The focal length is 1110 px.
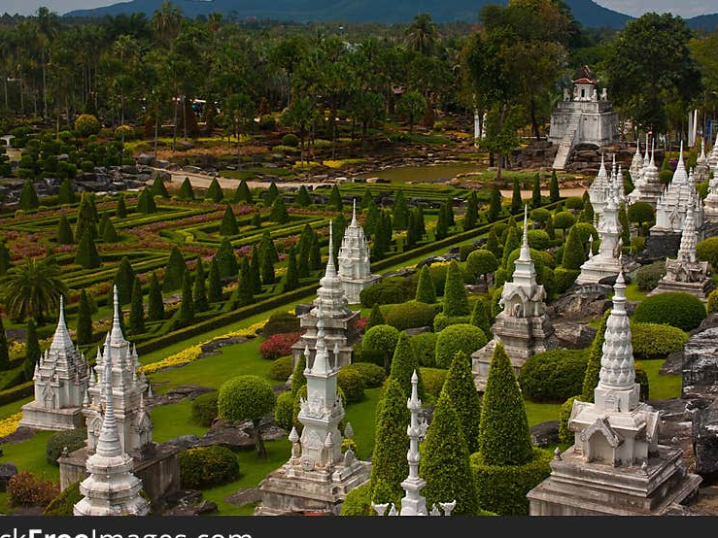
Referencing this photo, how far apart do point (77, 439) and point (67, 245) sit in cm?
3053

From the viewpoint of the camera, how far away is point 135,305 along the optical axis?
42697 mm

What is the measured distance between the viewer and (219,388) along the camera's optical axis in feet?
118

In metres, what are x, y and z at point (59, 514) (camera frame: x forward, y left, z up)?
(23.44, 6.32, -5.18)

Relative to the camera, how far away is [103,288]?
48693 millimetres

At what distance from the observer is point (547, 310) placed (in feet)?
131

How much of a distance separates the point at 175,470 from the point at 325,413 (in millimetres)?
5128

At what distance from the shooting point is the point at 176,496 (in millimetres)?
26807

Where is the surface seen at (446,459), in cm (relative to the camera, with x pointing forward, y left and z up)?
(1983, -157, -343)

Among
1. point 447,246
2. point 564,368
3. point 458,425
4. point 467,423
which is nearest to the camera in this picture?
point 458,425

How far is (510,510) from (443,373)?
11.0 metres

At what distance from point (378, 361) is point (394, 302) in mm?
8643

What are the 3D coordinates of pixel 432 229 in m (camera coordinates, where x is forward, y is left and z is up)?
(66.01, -4.41, 2.35)

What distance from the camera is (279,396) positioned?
32.1m

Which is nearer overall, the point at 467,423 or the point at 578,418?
the point at 578,418

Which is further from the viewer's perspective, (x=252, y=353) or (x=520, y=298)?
(x=252, y=353)

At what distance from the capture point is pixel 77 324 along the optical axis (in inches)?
1661

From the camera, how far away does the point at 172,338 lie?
141 ft

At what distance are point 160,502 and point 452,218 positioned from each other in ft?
136

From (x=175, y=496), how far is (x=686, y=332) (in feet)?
57.5

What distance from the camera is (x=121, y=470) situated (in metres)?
21.6
